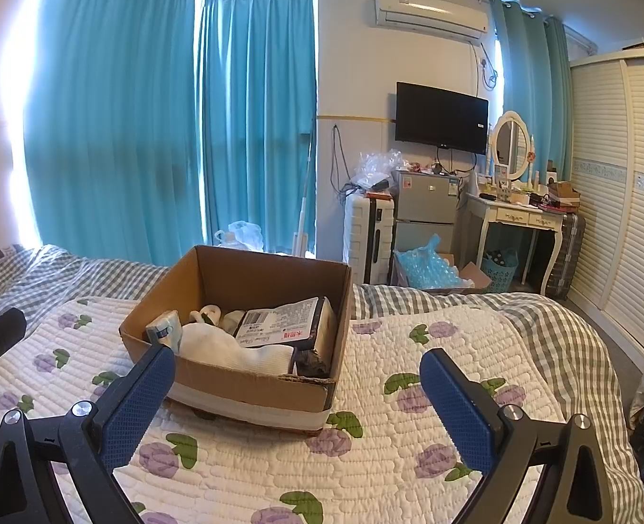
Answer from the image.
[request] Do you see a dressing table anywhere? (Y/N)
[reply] Y.
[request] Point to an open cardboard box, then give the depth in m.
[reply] (253, 385), 0.23 m
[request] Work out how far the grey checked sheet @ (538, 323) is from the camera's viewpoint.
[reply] 0.32 m from the camera.
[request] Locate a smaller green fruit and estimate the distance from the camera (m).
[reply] I can't answer that: there isn't a smaller green fruit in the photo.
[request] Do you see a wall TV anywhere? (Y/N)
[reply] Y.
